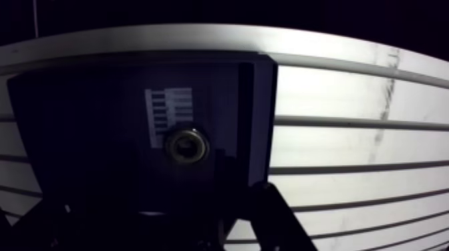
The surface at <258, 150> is 2.9 cm above the work surface.
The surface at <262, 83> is 2.8 cm above the work surface.
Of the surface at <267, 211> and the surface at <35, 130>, the surface at <267, 211> is higher.
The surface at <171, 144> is 1.5 cm above the work surface.
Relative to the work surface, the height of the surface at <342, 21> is 0.0 cm.
